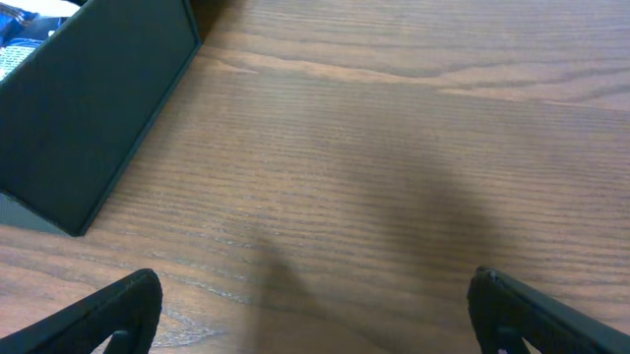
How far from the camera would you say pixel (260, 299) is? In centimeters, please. About 15.5 centimeters
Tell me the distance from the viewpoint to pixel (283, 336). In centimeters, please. About 14.6 centimeters
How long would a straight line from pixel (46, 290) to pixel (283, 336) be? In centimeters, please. About 12.0 centimeters
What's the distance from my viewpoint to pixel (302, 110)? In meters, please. About 0.224 meters
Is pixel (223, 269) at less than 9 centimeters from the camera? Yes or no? No
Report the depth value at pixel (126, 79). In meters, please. About 0.185 meters
